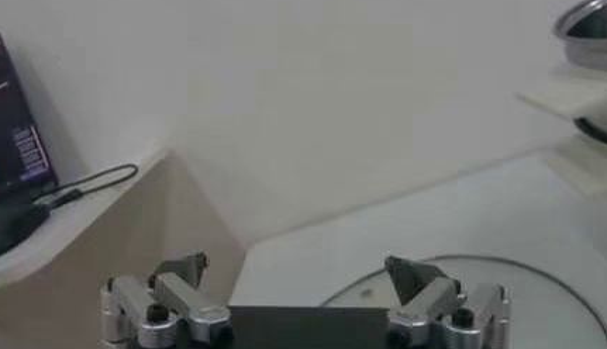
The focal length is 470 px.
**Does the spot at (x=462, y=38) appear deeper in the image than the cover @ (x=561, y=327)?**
yes

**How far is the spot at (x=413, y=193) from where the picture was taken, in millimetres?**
Close to 689 mm.

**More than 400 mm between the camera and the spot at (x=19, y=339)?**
yes

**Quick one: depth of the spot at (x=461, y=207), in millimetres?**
Roughly 604 mm.

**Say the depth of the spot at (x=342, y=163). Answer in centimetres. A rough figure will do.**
Maybe 69 cm.

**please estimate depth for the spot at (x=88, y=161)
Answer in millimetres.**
That's 738 mm.

